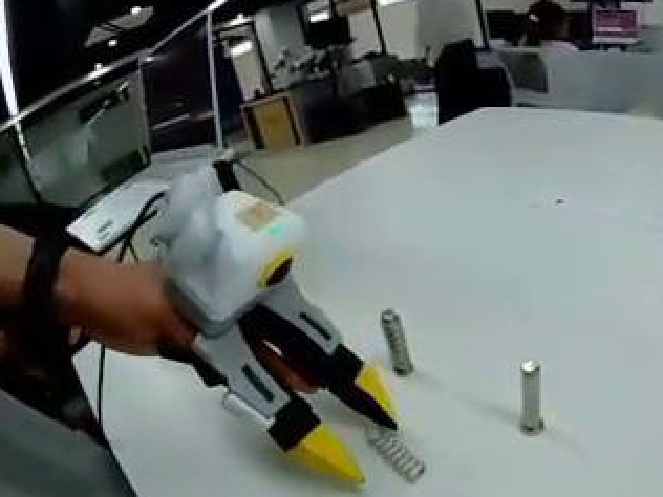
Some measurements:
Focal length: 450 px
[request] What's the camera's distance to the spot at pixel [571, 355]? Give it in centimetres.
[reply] Approx. 30.1 centimetres
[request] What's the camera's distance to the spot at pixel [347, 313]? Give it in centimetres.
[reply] Approx. 45.0 centimetres
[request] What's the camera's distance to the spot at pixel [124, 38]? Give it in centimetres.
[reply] Approx. 534.2 centimetres
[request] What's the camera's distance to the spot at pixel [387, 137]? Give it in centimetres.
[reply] Approx. 452.2 centimetres
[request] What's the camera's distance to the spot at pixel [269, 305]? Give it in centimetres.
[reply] Approx. 28.4 centimetres
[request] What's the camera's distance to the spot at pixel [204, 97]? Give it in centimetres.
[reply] Approx. 66.7 centimetres
